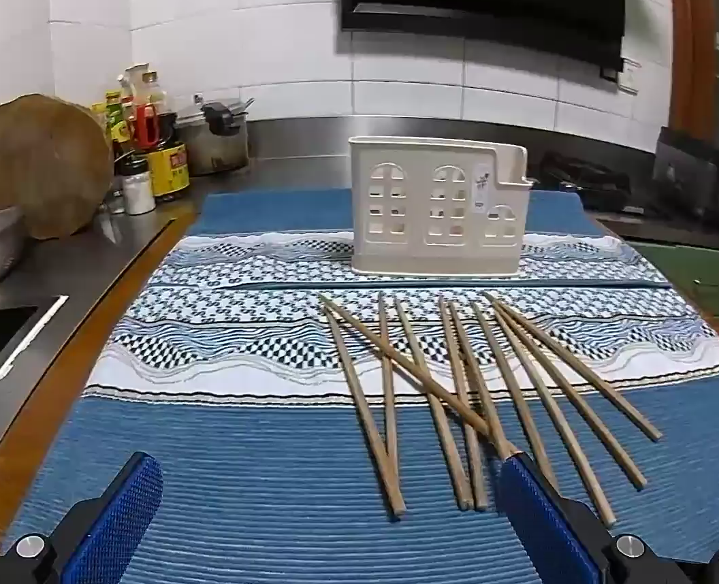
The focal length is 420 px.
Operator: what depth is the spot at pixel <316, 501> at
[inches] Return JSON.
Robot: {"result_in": 8.7}
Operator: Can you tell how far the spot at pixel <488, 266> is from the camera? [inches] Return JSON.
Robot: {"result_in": 17.7}
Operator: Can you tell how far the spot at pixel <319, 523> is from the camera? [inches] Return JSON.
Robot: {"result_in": 8.2}
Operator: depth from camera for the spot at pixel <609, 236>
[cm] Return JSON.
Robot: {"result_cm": 59.3}
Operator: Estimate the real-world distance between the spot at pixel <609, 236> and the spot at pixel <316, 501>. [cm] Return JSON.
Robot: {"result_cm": 60.9}
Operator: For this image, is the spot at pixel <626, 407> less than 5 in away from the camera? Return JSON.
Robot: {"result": false}
